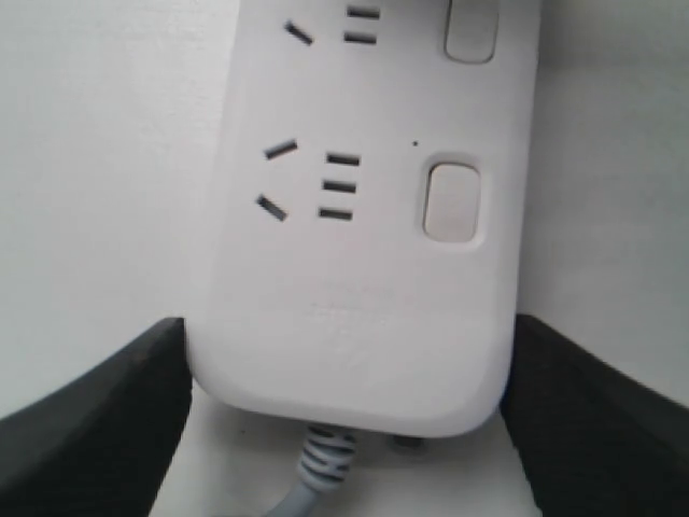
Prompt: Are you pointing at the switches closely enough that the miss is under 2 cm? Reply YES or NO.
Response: NO.

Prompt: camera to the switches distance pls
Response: 11.0 cm.

